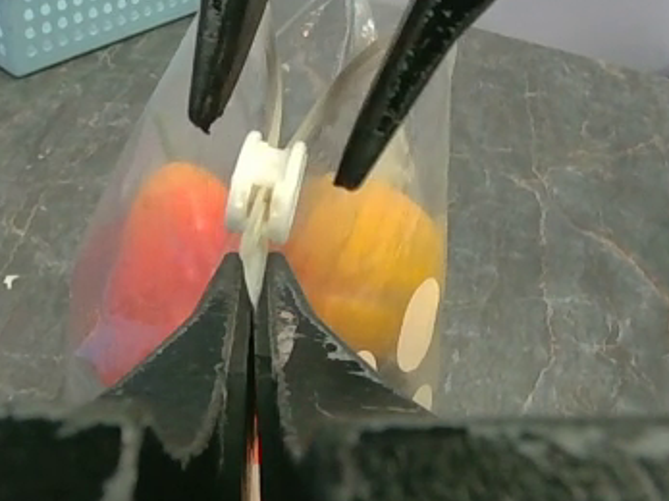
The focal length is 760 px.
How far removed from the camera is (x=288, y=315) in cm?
11.0

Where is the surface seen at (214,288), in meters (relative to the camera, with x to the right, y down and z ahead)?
(-0.020, 0.006, 0.123)

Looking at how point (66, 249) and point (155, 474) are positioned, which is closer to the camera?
point (155, 474)

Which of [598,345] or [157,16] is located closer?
[598,345]

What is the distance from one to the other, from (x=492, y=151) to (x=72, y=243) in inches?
12.51

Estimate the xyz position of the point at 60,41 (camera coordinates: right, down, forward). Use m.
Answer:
(-0.217, -0.166, 0.568)

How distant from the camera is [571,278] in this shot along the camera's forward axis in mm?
483

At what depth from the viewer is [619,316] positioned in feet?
1.515

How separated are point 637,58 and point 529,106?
0.634ft

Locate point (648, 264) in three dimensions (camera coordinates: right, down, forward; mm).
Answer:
(200, 8, 503)

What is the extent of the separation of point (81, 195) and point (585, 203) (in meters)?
0.345

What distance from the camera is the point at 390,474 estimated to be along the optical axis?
0.110ft

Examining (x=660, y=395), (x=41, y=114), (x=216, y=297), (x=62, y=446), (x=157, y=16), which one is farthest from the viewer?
(x=157, y=16)

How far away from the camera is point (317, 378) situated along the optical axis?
0.089 meters

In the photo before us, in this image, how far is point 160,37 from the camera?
2.107 ft

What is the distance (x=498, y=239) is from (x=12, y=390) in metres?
0.306

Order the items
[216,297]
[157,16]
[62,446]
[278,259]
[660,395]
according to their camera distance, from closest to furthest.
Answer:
[62,446] → [216,297] → [278,259] → [660,395] → [157,16]

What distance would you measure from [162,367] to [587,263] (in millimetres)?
442

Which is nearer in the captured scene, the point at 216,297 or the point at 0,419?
the point at 0,419

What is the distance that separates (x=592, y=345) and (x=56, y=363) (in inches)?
11.44

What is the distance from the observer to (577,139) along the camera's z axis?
61.0 centimetres

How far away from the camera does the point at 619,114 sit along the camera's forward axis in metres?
0.651

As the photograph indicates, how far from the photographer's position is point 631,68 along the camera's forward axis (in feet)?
2.503
